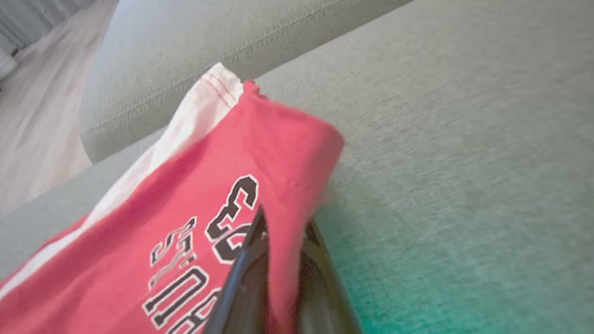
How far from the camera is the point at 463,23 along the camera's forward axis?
182 mm

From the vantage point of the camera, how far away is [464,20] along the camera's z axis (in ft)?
0.60

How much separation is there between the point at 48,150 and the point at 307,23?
1.34 meters

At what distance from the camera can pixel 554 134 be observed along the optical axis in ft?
0.38

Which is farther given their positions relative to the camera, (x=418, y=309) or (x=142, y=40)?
(x=142, y=40)

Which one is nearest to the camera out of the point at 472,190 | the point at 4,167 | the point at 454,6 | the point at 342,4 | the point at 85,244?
the point at 472,190

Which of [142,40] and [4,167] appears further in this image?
[4,167]

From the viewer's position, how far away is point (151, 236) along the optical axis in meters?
0.13

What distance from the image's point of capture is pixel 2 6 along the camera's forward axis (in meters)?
2.48

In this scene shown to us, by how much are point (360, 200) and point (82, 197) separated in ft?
0.67

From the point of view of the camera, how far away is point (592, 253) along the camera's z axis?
8.7cm

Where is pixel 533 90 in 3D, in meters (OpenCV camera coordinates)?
(0.105, -0.034, 0.131)

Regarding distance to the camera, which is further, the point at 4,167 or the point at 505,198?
the point at 4,167

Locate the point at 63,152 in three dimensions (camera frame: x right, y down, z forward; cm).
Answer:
(-94.2, -6.2, 108.3)

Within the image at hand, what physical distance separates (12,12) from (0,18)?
13.0cm

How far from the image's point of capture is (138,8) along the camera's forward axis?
49.7 cm

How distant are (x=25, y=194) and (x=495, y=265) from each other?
1.42m

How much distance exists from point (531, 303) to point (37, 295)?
20.4cm

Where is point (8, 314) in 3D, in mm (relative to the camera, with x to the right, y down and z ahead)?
(-141, 72, 123)

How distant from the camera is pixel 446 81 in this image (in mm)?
152

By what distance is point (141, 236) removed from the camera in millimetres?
136

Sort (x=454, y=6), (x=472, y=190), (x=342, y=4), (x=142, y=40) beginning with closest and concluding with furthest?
(x=472, y=190), (x=454, y=6), (x=342, y=4), (x=142, y=40)

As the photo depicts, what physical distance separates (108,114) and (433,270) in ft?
1.35
